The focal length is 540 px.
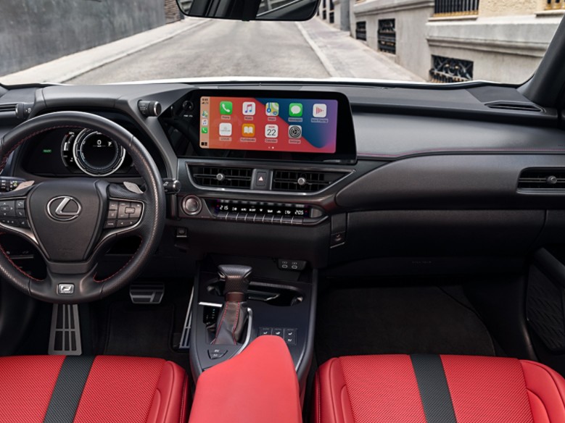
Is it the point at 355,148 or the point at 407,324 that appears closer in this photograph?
the point at 355,148

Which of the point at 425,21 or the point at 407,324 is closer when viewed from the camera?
the point at 407,324

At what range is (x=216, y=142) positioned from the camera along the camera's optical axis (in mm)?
2268

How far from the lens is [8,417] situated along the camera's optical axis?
1668 mm

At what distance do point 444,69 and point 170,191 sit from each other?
7623 millimetres

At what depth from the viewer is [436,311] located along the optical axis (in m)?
3.08

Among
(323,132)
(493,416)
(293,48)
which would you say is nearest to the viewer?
(493,416)

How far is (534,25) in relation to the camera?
5753 millimetres

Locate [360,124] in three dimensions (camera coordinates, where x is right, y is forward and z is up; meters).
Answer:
(0.34, 2.38, 0.38)

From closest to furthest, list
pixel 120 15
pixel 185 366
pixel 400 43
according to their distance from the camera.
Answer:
pixel 185 366 → pixel 400 43 → pixel 120 15

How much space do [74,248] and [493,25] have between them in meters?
6.42

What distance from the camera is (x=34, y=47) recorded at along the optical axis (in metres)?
11.0

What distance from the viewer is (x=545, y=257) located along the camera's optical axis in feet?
8.14

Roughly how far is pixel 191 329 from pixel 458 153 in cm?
136

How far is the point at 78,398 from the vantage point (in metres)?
1.77

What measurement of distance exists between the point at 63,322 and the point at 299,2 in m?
1.96

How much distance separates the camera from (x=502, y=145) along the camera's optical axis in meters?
2.32

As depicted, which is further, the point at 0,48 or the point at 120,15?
the point at 120,15

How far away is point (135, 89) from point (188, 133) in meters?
0.33

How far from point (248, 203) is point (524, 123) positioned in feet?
4.15

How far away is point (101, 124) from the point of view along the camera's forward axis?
1.74m

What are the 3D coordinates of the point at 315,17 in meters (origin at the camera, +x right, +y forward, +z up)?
(0.15, 2.51, 0.90)

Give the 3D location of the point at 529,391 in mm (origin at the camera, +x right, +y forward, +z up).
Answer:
(814, 1824, -595)
